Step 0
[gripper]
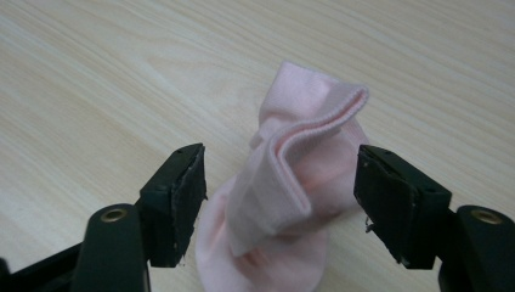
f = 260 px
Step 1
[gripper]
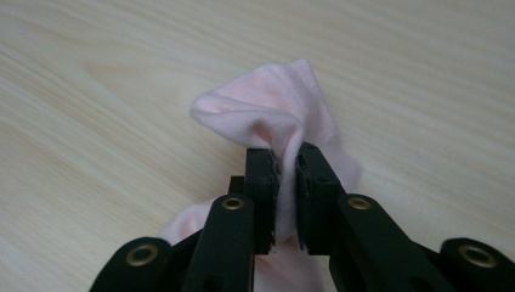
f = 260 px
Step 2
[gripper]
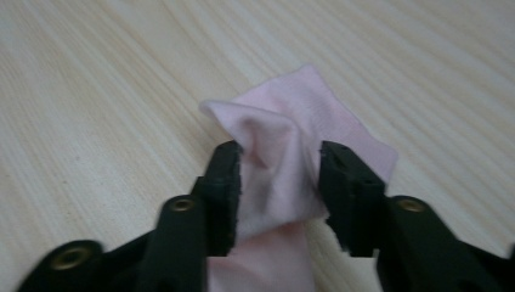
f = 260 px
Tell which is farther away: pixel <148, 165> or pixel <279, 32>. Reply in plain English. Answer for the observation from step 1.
pixel <279, 32>
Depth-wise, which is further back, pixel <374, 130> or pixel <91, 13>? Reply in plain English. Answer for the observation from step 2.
Pixel <91, 13> lies farther out.
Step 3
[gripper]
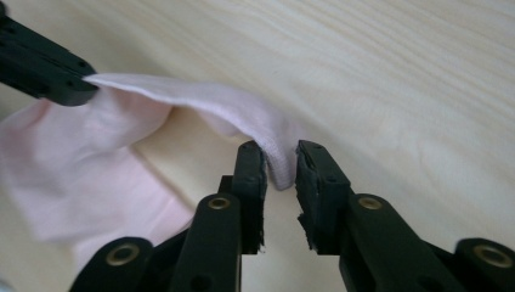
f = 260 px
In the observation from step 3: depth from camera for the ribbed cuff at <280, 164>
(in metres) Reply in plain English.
Estimated at 0.101 m.
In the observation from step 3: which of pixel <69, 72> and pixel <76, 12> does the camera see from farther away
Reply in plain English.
It would be pixel <76, 12>.
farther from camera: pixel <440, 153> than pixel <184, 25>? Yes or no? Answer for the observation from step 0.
no
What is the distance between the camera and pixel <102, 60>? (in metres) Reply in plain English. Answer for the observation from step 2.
It's about 0.145 m away.
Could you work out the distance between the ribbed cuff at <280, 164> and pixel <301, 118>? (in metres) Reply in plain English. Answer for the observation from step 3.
approx 0.089 m
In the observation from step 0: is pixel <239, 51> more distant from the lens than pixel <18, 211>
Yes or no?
yes
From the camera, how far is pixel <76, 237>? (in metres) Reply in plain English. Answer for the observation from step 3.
It's 0.193 m away.
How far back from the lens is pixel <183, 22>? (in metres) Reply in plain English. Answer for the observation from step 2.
About 0.152 m from the camera.
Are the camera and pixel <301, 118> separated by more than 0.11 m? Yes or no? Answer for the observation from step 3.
yes
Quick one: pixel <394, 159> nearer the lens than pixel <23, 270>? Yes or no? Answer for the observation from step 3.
yes
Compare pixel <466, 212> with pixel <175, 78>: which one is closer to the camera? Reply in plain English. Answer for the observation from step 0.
I'd say pixel <466, 212>.
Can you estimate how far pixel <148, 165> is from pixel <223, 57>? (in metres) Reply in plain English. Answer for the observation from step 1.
Around 0.079 m.
